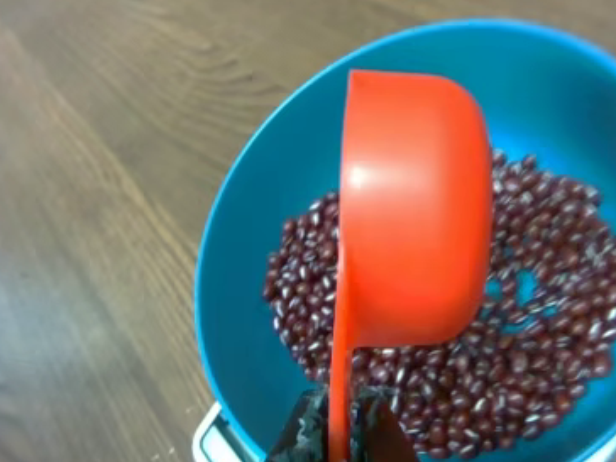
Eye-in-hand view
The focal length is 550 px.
1. Left or right: where is the blue bowl near (572, 110) relative to the jaws?
Right.
2. Where is the white scale near (227, 461) vertically relative to where my hand is pointing, in the wrist camera image?
14.7 cm down.
3. What is the depth value of the white scale near (227, 461)?
Approx. 26.6 cm.
4. Tell me which way, left or right, the TCP should go for the scoop near (415, 202).
Right.
5. From this vantage point, how far off is the blue bowl near (572, 110)?
Approx. 20.0 cm.
